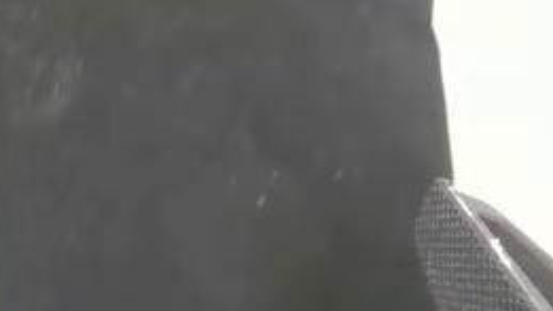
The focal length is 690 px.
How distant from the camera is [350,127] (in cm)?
45.7

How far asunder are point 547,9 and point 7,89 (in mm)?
351

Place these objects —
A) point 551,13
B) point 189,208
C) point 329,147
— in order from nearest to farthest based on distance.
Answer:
point 189,208, point 329,147, point 551,13

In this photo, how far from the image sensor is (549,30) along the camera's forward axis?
0.499 metres

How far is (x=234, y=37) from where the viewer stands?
45.5cm

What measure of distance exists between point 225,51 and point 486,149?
0.578ft

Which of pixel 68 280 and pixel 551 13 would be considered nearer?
pixel 68 280

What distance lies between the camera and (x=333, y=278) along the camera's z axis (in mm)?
408

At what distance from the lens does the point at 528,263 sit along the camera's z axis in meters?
0.119

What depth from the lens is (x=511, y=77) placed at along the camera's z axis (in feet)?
1.634

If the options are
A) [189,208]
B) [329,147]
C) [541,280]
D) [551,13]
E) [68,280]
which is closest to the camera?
[541,280]

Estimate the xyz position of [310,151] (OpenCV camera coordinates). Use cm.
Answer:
(1.9, -0.2, 43.9)

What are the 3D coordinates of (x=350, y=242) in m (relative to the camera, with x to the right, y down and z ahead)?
(0.042, 0.052, 0.422)

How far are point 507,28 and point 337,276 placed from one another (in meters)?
0.218

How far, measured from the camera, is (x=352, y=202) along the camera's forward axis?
43.4 cm

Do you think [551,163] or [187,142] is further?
[551,163]

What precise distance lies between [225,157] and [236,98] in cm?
4.2

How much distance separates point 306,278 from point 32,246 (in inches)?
6.14

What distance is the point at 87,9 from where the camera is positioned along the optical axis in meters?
0.426

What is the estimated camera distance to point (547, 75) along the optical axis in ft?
1.605

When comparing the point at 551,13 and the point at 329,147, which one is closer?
the point at 329,147

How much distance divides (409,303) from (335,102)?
13.2 centimetres

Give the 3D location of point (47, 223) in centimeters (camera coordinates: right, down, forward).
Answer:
(-12.4, 3.6, 36.1)
